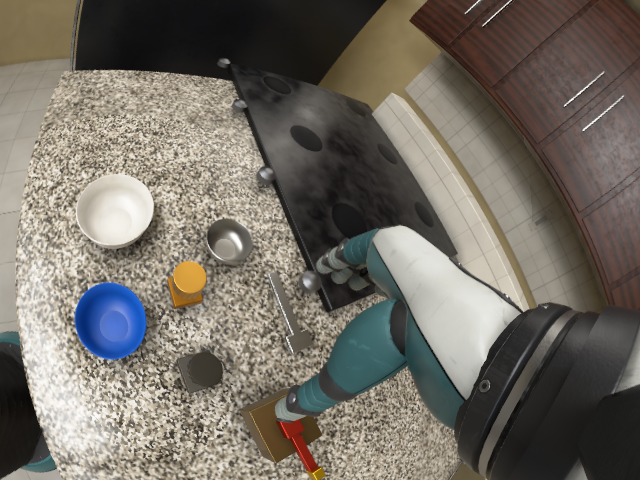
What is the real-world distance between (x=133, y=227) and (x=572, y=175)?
1.64 meters

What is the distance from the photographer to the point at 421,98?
1978 millimetres

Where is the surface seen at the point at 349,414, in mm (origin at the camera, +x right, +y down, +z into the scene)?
(59, 348, 460)

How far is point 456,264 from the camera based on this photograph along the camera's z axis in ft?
0.33

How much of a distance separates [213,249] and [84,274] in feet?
0.80

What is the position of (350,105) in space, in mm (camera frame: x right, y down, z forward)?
(144, -634, 1164)

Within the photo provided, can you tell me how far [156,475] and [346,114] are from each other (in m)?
1.27

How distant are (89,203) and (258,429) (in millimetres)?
451

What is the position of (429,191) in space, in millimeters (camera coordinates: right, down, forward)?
(479, -212, 1105)

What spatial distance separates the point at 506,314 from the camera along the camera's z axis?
6.7cm

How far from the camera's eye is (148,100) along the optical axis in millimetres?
548

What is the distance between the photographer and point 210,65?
1.43 metres

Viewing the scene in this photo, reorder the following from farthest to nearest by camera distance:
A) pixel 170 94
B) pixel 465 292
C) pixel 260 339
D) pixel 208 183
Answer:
pixel 170 94, pixel 208 183, pixel 260 339, pixel 465 292

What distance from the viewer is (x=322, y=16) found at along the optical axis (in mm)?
1381

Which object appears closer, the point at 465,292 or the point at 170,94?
the point at 465,292

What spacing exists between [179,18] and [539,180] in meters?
2.48

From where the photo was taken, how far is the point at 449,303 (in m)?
0.08

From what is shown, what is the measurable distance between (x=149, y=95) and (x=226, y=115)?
0.23m

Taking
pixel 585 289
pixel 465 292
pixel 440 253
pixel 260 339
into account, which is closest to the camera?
pixel 465 292

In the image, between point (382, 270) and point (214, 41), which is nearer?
point (382, 270)

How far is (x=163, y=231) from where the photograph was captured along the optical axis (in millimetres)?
438

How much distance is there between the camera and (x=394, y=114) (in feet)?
3.85

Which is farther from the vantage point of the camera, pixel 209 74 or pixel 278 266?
pixel 209 74
